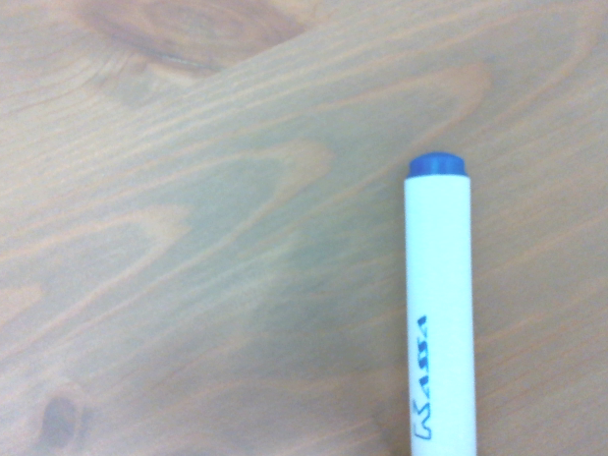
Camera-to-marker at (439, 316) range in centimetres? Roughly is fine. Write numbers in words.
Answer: thirteen centimetres
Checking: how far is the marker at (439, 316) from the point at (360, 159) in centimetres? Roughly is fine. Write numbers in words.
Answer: four centimetres
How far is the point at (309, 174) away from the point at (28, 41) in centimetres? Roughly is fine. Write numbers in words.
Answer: eight centimetres
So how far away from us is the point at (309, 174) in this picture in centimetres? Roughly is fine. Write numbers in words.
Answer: fifteen centimetres
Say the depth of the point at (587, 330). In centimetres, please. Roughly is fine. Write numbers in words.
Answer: fifteen centimetres
